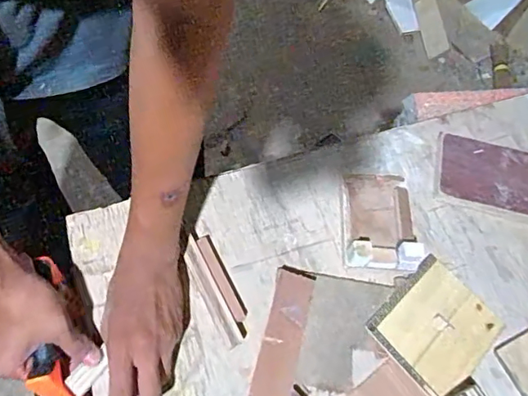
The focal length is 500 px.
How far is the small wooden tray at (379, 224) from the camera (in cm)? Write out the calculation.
Edge pixels: (384, 175), (384, 270)
Actual size ≈ 10.7 cm
Apparent size = 270 − 175 = 95 px
Distance from the camera = focal length × actual size / apparent size = 500 × 10.7 / 95 = 56.3 cm
